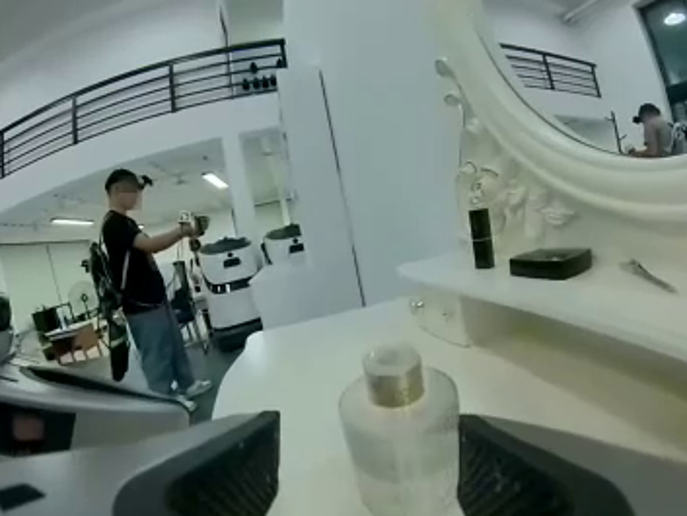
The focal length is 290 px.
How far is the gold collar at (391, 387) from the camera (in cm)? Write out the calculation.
Physical size ≈ 2.7 cm
Opposite edges: (369, 390), (423, 384)
Apparent size = √((423 - 369)² + (390 - 384)²) = 54 px
Distance from the camera = focal length × physical size / apparent size = 290 × 2.7 / 54 = 14.5 cm
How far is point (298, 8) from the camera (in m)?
1.84
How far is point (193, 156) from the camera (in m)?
3.51
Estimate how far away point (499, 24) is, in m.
0.32
